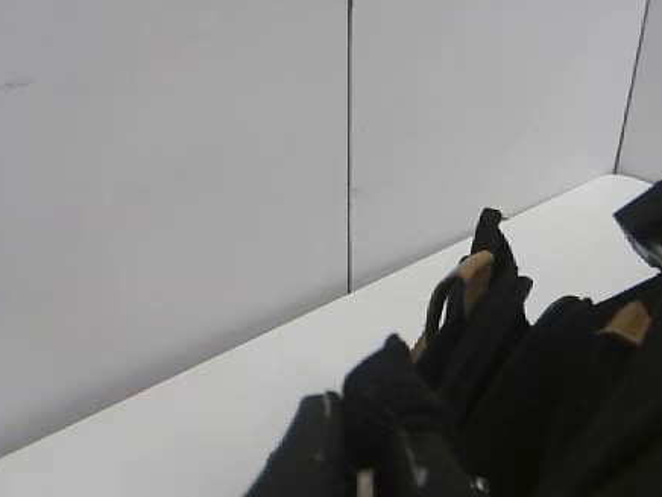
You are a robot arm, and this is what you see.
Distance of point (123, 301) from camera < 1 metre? Yes
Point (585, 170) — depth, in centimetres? 83.7
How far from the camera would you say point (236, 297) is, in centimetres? 57.6
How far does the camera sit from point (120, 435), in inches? 19.4
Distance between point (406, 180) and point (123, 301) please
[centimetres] 26.6
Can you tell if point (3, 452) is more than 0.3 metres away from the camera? Yes
